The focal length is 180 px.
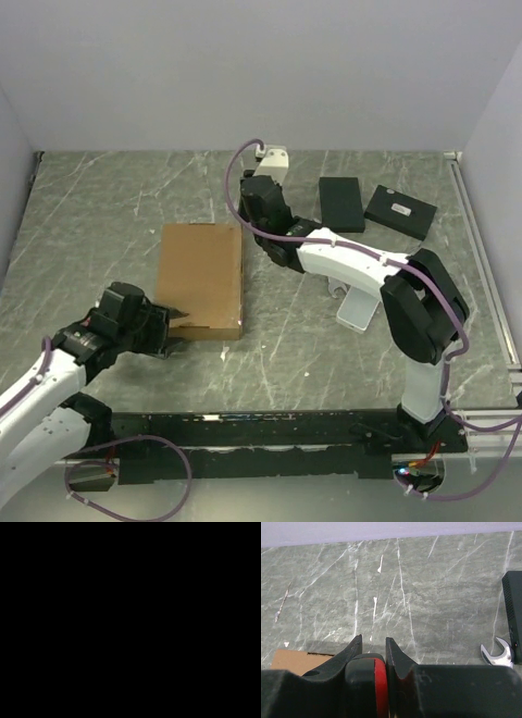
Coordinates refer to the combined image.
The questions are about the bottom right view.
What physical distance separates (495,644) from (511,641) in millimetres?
25

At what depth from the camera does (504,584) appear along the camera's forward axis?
1.072 feet

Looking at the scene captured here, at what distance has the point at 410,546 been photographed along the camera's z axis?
0.40 metres

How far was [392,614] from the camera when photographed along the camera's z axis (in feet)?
1.14

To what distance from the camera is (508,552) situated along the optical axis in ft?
1.19

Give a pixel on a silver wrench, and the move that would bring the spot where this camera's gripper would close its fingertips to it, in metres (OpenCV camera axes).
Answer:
[506, 658], offset (0.190, 0.042, 0.133)

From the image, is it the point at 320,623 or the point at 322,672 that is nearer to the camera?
the point at 322,672

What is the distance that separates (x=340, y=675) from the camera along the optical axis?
0.07 m

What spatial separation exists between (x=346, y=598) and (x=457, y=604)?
0.22 meters

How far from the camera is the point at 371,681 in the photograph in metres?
0.08

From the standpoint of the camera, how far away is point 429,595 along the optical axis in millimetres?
350

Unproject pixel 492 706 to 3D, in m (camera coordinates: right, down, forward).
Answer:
(0.017, 0.015, 0.031)

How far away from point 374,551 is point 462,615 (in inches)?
9.62

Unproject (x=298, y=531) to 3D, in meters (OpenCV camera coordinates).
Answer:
(-0.234, -0.224, 0.429)

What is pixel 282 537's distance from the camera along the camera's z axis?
0.45 metres

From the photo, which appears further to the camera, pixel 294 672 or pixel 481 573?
pixel 481 573

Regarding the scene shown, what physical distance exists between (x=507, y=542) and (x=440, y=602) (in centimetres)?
19.3

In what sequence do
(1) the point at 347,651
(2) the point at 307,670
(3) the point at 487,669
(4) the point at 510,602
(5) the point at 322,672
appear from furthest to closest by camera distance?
1. (4) the point at 510,602
2. (2) the point at 307,670
3. (1) the point at 347,651
4. (5) the point at 322,672
5. (3) the point at 487,669
